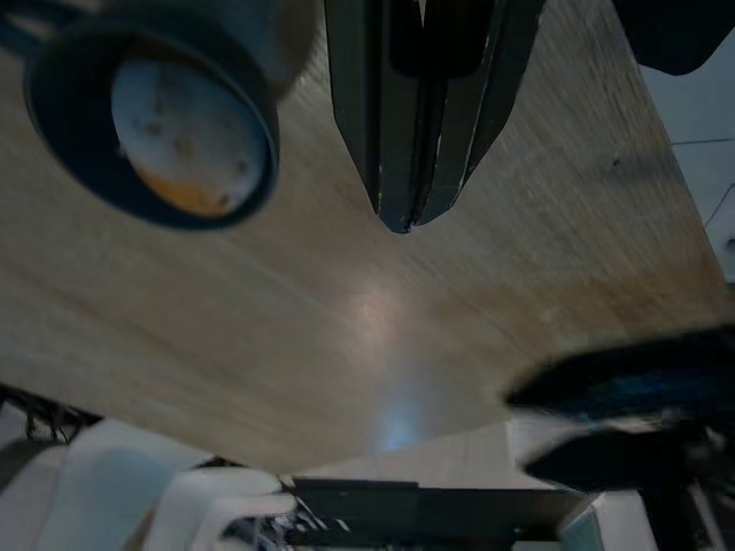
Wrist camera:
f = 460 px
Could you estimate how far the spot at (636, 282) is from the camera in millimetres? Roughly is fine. 337 millimeters
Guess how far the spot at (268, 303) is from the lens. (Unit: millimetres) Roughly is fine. 400 millimeters
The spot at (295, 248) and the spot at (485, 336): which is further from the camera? The spot at (485, 336)
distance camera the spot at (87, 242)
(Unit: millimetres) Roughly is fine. 353 millimeters
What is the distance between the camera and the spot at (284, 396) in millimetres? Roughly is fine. 569 millimeters
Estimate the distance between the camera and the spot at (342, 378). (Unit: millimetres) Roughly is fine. 510 millimeters
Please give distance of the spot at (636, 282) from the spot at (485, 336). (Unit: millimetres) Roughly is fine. 131 millimeters
